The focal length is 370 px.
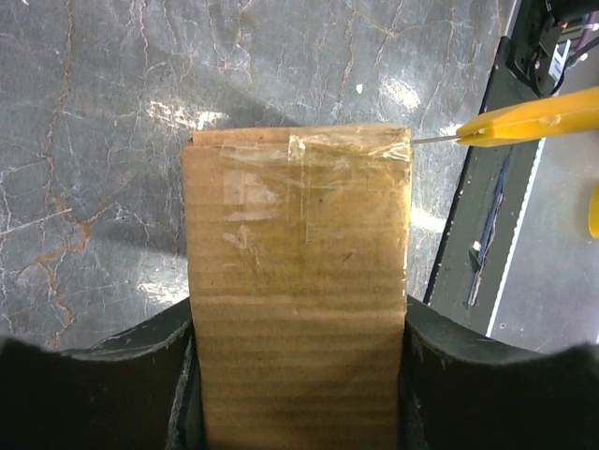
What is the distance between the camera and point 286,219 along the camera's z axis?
0.270 ft

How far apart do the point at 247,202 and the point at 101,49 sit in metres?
0.171

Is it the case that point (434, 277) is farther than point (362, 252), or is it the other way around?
point (434, 277)

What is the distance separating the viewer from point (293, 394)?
0.087 m

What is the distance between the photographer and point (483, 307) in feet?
1.361

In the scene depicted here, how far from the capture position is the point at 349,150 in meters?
0.080

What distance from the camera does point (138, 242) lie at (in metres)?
0.215

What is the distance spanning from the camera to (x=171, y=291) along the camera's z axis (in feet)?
0.751

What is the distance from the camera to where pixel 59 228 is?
0.633ft

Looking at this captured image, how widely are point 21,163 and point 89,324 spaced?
0.093m

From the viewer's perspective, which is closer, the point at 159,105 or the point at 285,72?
the point at 159,105

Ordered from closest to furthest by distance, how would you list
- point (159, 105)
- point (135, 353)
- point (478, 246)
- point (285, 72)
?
point (135, 353) → point (159, 105) → point (285, 72) → point (478, 246)

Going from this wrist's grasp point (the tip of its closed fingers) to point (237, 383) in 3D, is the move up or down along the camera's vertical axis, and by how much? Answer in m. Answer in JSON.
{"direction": "down", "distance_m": 0.019}

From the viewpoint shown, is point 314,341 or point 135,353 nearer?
point 135,353

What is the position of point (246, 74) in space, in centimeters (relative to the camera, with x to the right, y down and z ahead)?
(-3.8, -9.8, 23.7)

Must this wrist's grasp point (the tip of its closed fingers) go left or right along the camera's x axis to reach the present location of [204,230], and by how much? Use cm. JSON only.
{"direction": "left", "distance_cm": 2.1}

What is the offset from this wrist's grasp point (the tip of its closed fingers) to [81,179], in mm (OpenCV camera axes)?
(-118, -44, 46)

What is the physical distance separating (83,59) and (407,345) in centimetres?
20.8

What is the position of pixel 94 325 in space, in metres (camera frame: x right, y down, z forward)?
(-0.120, 0.057, 0.208)

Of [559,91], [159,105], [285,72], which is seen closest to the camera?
[159,105]

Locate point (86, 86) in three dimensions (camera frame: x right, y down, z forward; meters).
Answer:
(-0.115, -0.073, 0.191)

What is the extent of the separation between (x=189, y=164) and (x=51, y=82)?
6.12 inches

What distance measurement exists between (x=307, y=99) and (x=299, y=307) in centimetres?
21.0

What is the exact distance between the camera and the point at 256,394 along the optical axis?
8.8cm

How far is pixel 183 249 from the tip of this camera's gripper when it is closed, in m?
0.109

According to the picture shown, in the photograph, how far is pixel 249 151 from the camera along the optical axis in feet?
0.264
